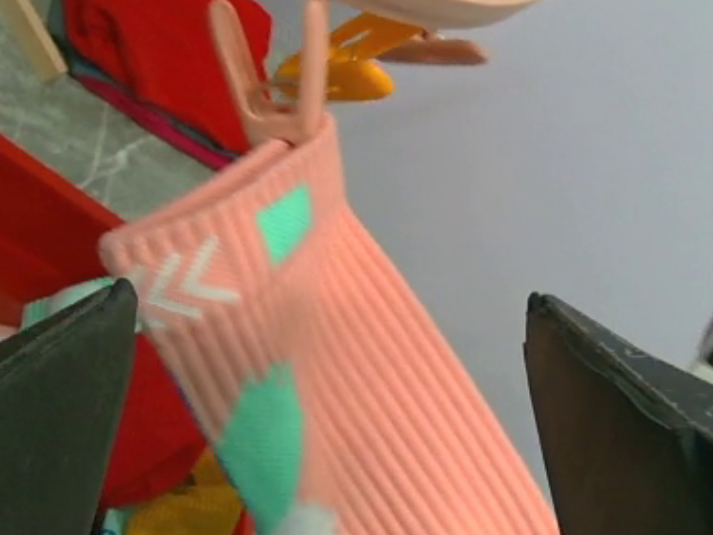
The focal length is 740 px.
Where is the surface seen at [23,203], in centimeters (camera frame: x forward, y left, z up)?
(51.0, 23.1, 4.5)

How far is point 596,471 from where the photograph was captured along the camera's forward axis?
0.106m

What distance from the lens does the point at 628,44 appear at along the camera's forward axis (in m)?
0.878

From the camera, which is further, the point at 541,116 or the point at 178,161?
the point at 541,116

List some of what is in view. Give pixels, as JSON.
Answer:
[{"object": "pink clip", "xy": [263, 95]}]

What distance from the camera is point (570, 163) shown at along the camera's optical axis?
887 millimetres

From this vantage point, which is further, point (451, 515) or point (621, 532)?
point (451, 515)

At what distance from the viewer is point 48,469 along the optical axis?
10.9 cm

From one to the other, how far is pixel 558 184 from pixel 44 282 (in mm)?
591

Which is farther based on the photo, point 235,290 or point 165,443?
point 165,443

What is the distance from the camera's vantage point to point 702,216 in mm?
811

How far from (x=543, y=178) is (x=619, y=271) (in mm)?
145

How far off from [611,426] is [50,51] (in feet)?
2.018

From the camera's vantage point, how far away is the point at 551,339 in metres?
0.130

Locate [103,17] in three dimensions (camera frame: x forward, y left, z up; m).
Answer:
(0.622, 0.218, 0.215)

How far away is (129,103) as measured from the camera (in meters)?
0.687

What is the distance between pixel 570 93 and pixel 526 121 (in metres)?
0.063

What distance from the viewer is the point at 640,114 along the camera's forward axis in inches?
33.83
